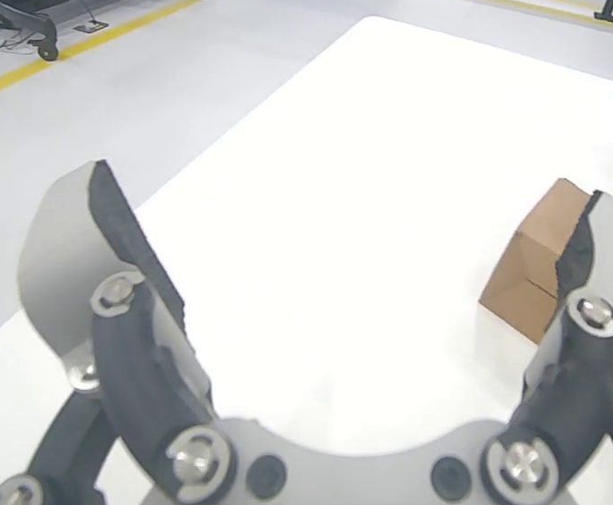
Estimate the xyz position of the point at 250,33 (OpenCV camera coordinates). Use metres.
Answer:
(-0.288, -1.067, 2.035)

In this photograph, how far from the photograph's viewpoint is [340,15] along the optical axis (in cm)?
222.2

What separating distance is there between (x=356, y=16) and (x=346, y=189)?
7.314 feet

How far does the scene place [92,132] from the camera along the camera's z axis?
147.1cm

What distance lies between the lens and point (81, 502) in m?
0.082

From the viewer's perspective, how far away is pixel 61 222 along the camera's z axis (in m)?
0.097

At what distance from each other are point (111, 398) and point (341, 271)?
0.268 meters

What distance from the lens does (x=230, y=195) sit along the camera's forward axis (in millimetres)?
387

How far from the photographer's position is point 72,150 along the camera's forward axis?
140.7 cm

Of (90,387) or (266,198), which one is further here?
(266,198)

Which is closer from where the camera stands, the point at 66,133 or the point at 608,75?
the point at 66,133

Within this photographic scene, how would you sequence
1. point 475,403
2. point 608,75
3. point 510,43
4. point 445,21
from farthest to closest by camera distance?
point 445,21, point 510,43, point 608,75, point 475,403

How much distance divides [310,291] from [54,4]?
2.306 metres

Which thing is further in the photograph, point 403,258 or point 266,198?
point 266,198

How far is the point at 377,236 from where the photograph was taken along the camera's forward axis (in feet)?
1.190

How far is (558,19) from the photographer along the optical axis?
2.322m

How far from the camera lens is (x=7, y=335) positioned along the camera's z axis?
297 millimetres

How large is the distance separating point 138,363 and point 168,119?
1.596 metres

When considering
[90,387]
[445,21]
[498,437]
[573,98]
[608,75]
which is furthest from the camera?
[445,21]

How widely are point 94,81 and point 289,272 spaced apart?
1718 millimetres

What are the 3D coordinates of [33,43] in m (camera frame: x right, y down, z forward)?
(-1.189, -0.891, 1.852)

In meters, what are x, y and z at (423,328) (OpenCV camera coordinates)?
(0.081, 0.053, 0.307)

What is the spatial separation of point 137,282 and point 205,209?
28.9cm
